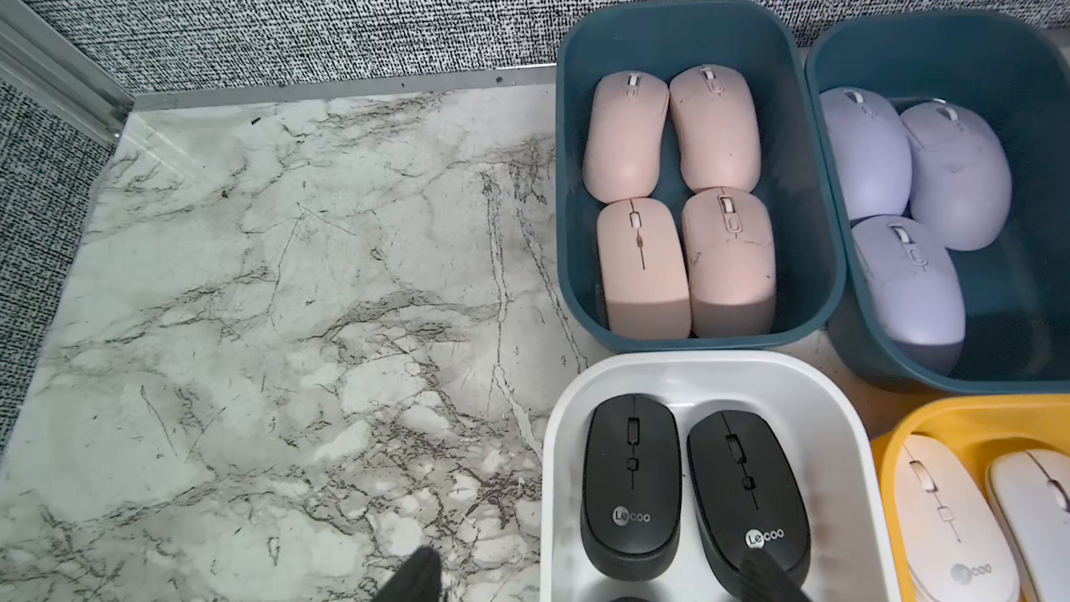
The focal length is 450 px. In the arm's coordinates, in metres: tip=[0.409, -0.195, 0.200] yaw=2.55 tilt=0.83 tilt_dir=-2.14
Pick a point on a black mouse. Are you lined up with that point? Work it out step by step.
Black mouse: at (630, 506)
Going straight down, the gripper lands at: (586, 525)
Offset right in the image ≈ 0.023 m
Offset up in the image ≈ 0.008 m
Image right, in the arm's axes = (cos(yaw), sin(yaw)) = (cos(2.55), sin(2.55)) = (-0.830, 0.558)
Image up, in the arm's axes = (-sin(yaw), cos(yaw)) = (-0.558, -0.830)
Move = offset right × image right + offset up × image up = 0.023 × (-0.830, 0.558) + 0.008 × (-0.558, -0.830) = (-0.024, 0.006) m
Target = tip + move = (0.409, -0.195) + (-0.024, 0.006) = (0.385, -0.189) m
Distance to move = √((-0.024)² + 0.006²) = 0.025 m
Lined up (within 0.02 m)? 0.025 ≥ 0.02, so no
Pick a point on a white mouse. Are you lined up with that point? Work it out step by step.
White mouse: at (963, 570)
Going straight down, the gripper lands at: (586, 525)
Offset right in the image ≈ 0.188 m
Offset up in the image ≈ -0.020 m
Image right, in the arm's axes = (cos(yaw), sin(yaw)) = (cos(2.55), sin(2.55)) = (-0.830, 0.558)
Image up, in the arm's axes = (-sin(yaw), cos(yaw)) = (-0.558, -0.830)
Move = offset right × image right + offset up × image up = 0.188 × (-0.830, 0.558) + (-0.020) × (-0.558, -0.830) = (-0.145, 0.122) m
Target = tip + move = (0.409, -0.195) + (-0.145, 0.122) = (0.264, -0.073) m
Distance to move = √((-0.145)² + 0.122²) = 0.189 m
Lined up (within 0.02 m)? 0.189 ≥ 0.02, so no
